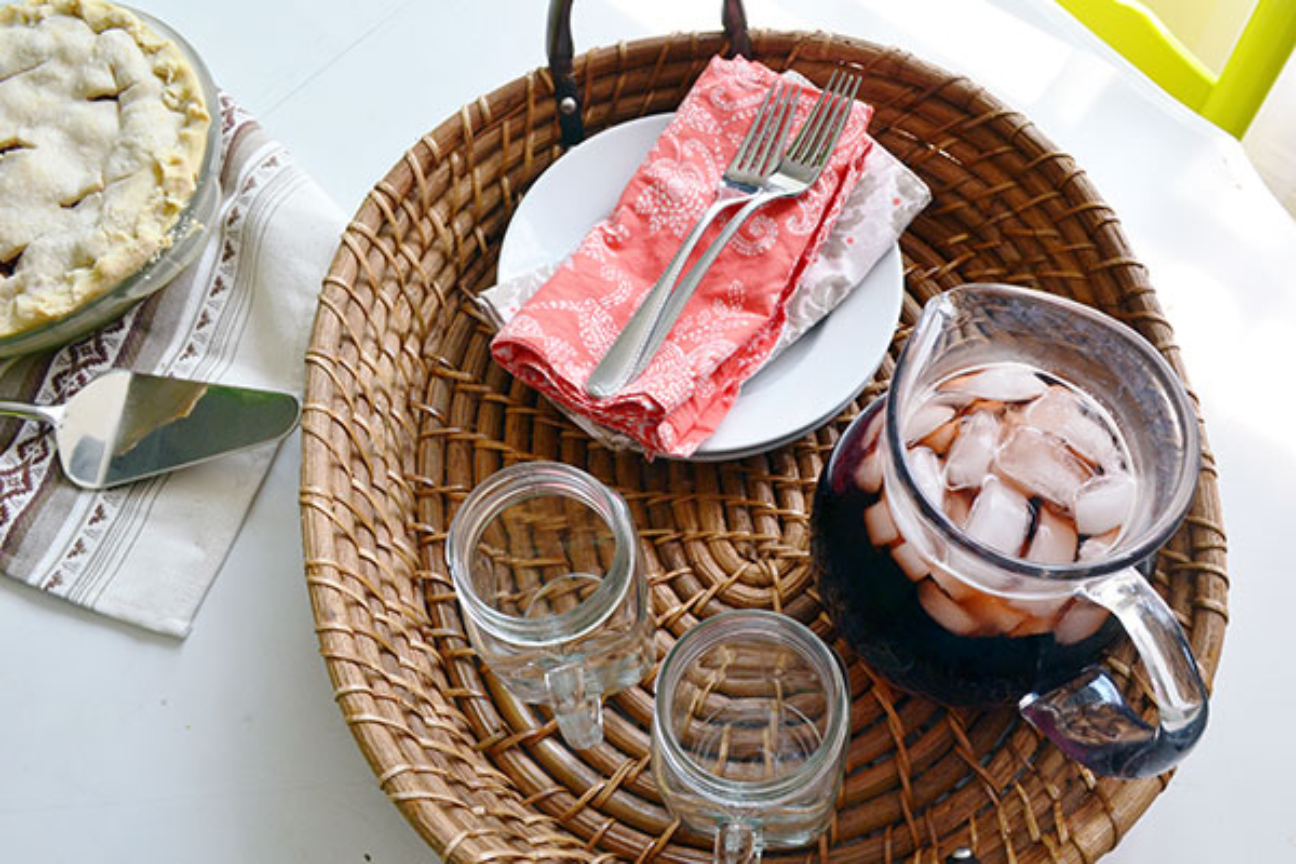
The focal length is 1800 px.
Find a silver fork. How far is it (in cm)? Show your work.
Location: (776, 186)
Edges: (603, 394), (858, 78)
Apparent size = √((858 - 603)² + (394 - 78)²) = 406 px
Physical size ≈ 21.2 cm
Distance = focal length · physical size / apparent size = 1800 · 21.2 / 406 = 94.0 cm
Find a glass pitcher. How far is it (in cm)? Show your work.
Location: (1020, 523)
Edges: (964, 286), (1072, 757)
Apparent size = √((1072 - 964)² + (757 - 286)²) = 483 px
Physical size ≈ 20.6 cm
Distance = focal length · physical size / apparent size = 1800 · 20.6 / 483 = 76.8 cm
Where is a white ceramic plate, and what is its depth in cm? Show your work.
Location: (772, 387)
Edges: (538, 180), (858, 392)
Apparent size = √((858 - 538)² + (392 - 180)²) = 384 px
Physical size ≈ 19.6 cm
Distance = focal length · physical size / apparent size = 1800 · 19.6 / 384 = 91.9 cm
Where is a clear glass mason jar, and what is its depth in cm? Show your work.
Location: (554, 590)
Edges: (515, 465), (601, 739)
Apparent size = √((601 - 515)² + (739 - 465)²) = 287 px
Physical size ≈ 13.4 cm
Distance = focal length · physical size / apparent size = 1800 · 13.4 / 287 = 84.0 cm
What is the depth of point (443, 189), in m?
0.950
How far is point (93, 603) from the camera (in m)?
0.924
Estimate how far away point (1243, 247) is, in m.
1.010
